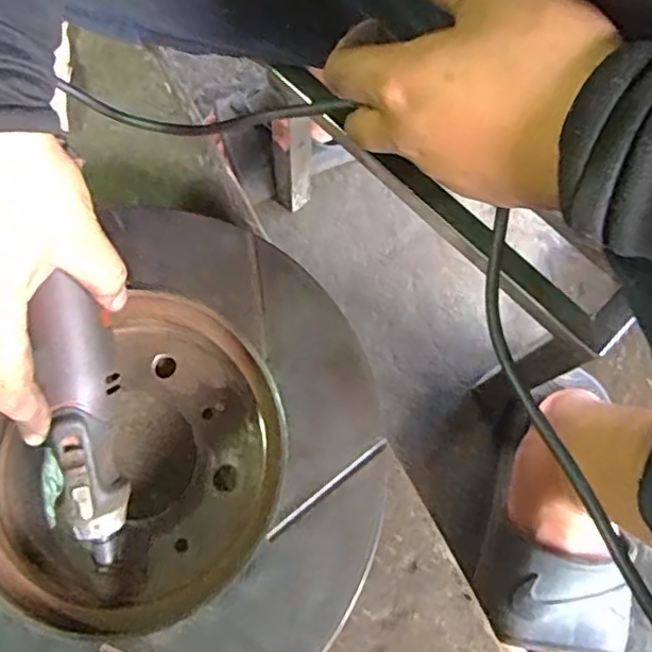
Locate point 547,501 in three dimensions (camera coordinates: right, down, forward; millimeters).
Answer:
(165, 129, 505)

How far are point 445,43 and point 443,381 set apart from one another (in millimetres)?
434

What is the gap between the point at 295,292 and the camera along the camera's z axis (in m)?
0.34

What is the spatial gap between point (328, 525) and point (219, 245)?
153 millimetres

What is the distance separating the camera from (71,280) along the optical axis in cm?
28.9

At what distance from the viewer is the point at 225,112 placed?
0.64 meters

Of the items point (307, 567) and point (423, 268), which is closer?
point (307, 567)

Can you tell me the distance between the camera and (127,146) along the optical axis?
0.40 m

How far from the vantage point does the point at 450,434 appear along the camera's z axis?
598 millimetres

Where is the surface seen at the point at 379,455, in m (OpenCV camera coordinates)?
(0.025, 0.061, 0.318)

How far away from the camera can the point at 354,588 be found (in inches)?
11.86

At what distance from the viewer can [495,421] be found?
60.3cm

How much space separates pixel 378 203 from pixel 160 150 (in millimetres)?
302

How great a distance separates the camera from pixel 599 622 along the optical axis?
0.51 metres

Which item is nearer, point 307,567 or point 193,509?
point 307,567

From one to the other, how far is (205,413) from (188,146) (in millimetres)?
176

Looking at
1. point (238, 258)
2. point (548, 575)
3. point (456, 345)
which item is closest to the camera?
point (238, 258)

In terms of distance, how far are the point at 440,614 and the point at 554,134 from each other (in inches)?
9.88

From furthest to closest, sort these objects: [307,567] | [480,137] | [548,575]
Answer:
[548,575], [307,567], [480,137]

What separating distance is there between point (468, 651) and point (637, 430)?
0.611 ft

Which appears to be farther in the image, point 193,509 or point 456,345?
point 456,345

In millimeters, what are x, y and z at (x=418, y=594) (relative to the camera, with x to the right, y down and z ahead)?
(46, 135, 344)

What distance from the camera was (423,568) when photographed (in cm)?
35.1
